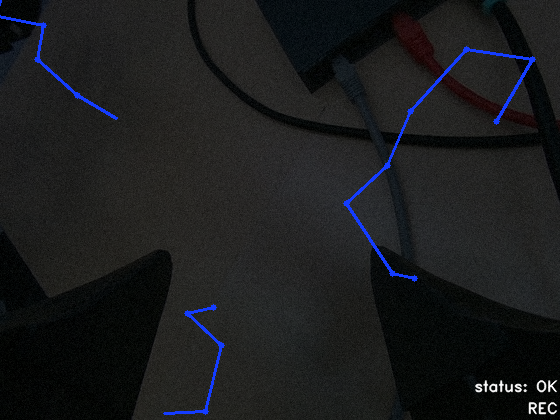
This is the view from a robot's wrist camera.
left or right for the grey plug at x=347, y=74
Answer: Relative to my fingers, the grey plug at x=347, y=74 is on my right.
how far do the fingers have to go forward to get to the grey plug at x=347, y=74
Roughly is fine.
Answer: Along where the gripper points, the separation between its tips and the grey plug at x=347, y=74 is 130 mm.
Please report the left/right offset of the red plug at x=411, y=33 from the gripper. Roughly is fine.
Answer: Centering the tool tip on the red plug at x=411, y=33 calls for a sideways translation of 86 mm right.
